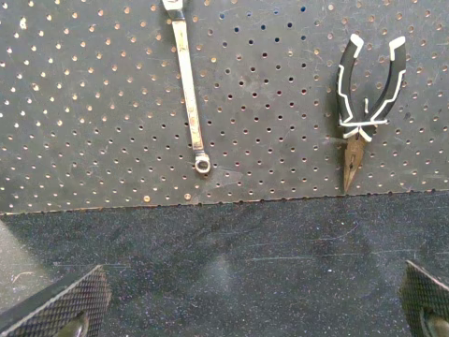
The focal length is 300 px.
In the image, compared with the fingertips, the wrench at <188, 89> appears higher.
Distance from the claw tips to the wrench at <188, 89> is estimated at 0.258m.
